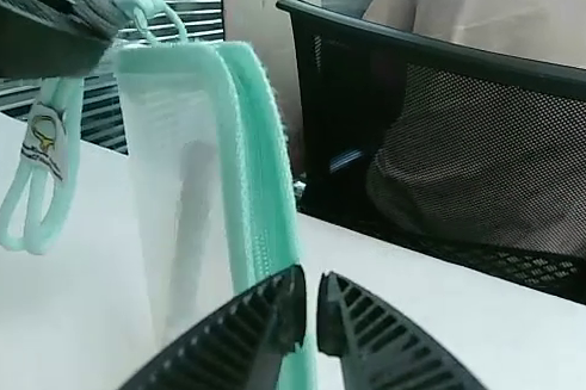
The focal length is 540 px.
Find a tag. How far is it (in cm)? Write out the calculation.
Position in the image: (45, 141)
Endpoints: (24, 141), (66, 141)
Size in pixels = 66 − 24 = 42 px
Real size ≈ 1.7 cm
Depth = focal length × real size ÷ size in pixels = 540 × 1.7 ÷ 42 = 21.9 cm
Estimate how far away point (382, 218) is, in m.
0.792
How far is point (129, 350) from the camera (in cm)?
35.8
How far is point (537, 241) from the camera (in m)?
0.701
